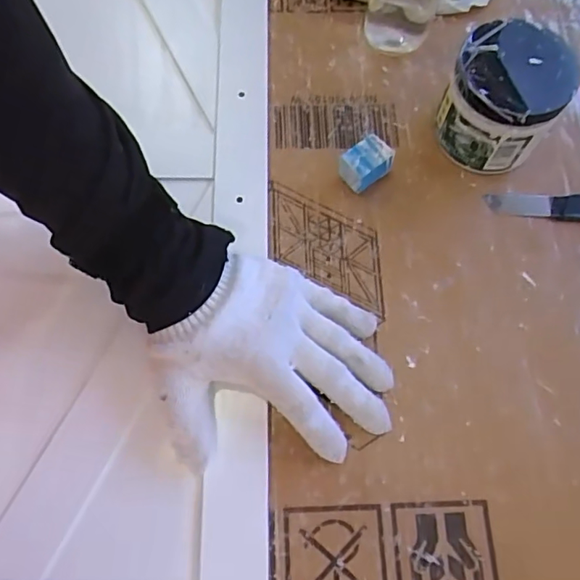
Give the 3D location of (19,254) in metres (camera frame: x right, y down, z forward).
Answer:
(-0.194, -0.026, 0.385)

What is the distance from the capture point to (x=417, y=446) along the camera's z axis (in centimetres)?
35.2

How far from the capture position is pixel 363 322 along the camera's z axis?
1.213 feet

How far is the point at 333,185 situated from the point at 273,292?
0.121m

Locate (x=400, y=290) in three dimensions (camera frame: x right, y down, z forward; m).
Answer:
(0.080, 0.000, 0.387)

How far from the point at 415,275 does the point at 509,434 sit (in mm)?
124

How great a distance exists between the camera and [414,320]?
1.246 ft

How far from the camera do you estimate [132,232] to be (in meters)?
0.291

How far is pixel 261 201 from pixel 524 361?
8.63 inches

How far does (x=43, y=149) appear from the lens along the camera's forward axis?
0.243 meters

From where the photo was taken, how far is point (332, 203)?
1.352ft

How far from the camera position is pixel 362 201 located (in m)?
0.413

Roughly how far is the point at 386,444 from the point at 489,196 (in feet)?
0.671

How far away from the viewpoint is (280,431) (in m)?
0.352

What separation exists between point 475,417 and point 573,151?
22.4cm

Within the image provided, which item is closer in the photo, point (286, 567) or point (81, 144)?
point (81, 144)

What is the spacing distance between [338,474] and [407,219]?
19.3cm

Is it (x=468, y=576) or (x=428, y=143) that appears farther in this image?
(x=428, y=143)

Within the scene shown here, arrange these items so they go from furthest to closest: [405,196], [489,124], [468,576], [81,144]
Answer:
[405,196], [489,124], [468,576], [81,144]

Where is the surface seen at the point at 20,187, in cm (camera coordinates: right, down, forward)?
(-12.8, -4.9, 25.6)

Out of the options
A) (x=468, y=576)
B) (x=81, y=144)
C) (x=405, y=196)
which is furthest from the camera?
(x=405, y=196)

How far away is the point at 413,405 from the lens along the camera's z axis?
1.185 ft
